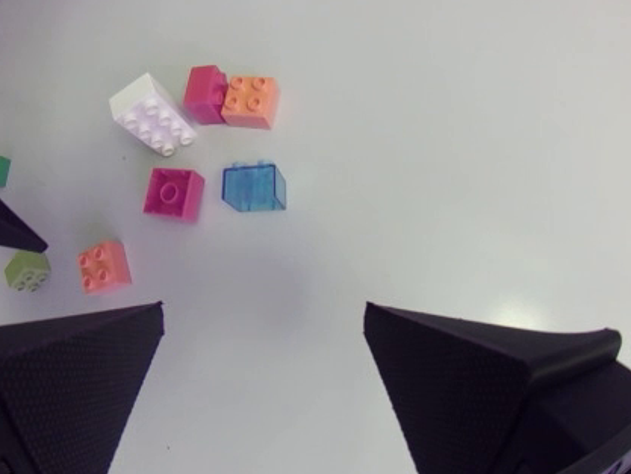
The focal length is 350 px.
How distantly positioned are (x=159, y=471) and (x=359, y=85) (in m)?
0.315

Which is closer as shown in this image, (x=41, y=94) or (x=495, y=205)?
(x=495, y=205)

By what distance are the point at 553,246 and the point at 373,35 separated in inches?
7.75

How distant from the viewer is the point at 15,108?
0.896ft

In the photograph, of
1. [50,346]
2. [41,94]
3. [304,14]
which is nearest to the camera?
[50,346]

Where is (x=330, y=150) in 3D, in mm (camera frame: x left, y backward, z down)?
(-10, -216, -55)

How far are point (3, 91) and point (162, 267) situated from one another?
14.99 inches

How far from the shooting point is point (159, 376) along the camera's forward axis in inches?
8.07

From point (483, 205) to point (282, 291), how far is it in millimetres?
137

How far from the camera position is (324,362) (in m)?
0.196

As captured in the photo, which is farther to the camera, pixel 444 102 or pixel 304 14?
pixel 304 14

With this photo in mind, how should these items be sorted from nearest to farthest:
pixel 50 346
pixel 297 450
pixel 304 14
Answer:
pixel 50 346
pixel 297 450
pixel 304 14

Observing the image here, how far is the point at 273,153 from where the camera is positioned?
0.220 meters

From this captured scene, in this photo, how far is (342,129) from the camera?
0.715 feet

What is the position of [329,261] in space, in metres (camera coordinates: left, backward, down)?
(-0.008, -0.206, 0.014)

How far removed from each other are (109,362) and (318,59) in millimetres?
231

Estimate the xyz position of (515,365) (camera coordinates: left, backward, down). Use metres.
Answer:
(-0.038, -0.053, 0.024)

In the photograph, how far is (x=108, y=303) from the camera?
218mm

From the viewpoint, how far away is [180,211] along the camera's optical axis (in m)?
0.205

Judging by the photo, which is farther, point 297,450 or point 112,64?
point 112,64

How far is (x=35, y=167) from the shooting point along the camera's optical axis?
25.0 centimetres

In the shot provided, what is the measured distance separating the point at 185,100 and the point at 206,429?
8.63 inches

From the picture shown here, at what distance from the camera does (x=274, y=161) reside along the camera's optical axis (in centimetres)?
22.0
